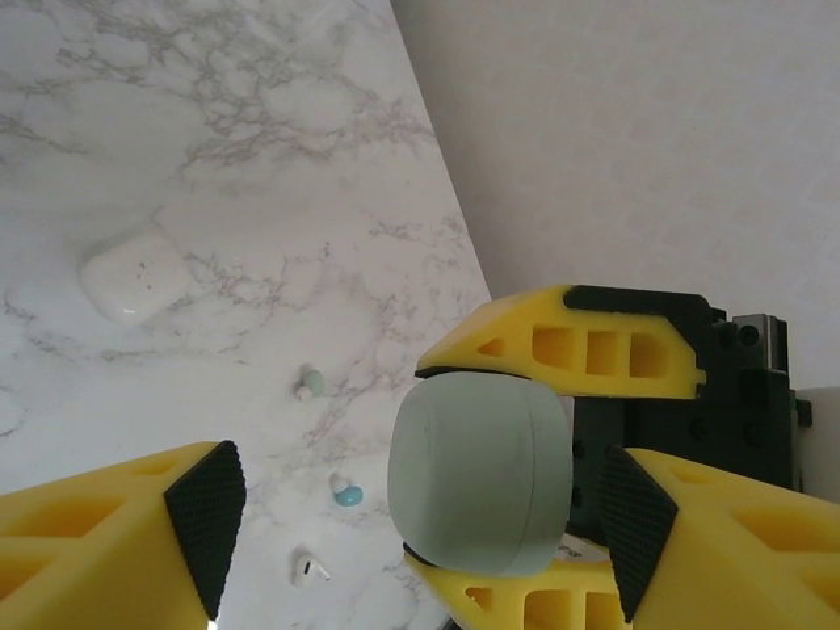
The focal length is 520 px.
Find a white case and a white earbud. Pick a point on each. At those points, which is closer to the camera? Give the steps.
White case: pixel (133, 272), depth ≈ 30.3 cm
White earbud: pixel (309, 567), depth ≈ 36.3 cm
Depths: 30.3 < 36.3
Closer to the camera: white case
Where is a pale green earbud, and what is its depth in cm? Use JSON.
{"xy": [309, 383], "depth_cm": 40.3}
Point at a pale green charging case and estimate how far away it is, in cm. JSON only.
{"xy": [481, 473], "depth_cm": 10.6}
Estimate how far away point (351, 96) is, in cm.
55.2
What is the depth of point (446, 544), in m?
0.10
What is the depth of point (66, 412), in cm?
27.3
